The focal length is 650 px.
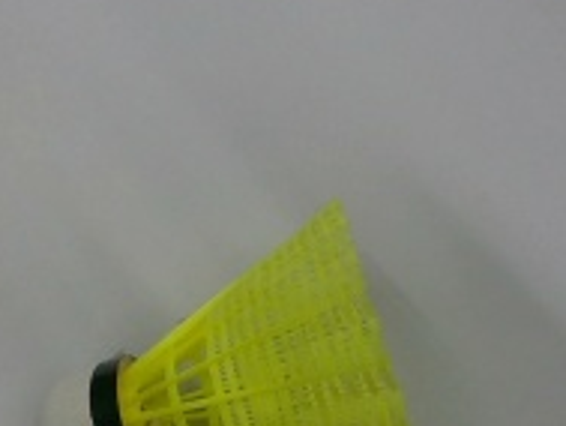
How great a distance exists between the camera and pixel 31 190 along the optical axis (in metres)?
0.18

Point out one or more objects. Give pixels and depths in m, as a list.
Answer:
- shuttlecock (271, 376): 0.116 m

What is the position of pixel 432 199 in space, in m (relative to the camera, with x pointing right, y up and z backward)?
(0.042, 0.004, -0.189)

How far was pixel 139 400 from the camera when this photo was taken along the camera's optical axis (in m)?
0.13

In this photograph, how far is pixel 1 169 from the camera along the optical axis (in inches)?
7.16

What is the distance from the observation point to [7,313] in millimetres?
164

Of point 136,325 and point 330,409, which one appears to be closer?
point 330,409

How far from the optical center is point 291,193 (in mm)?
186

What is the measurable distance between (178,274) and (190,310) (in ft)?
0.04

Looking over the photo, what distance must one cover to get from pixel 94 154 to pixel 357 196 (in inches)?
3.03

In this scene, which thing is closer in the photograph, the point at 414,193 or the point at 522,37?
the point at 414,193

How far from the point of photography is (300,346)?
0.374 ft

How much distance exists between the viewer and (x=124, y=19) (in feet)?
0.68

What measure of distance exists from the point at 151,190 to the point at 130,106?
3.0 centimetres

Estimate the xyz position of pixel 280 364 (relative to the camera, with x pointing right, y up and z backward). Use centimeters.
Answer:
(-0.1, -2.7, -11.5)

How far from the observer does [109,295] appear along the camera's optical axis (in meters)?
0.17

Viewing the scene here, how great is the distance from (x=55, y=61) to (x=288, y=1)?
78mm

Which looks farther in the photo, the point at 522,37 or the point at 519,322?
the point at 522,37
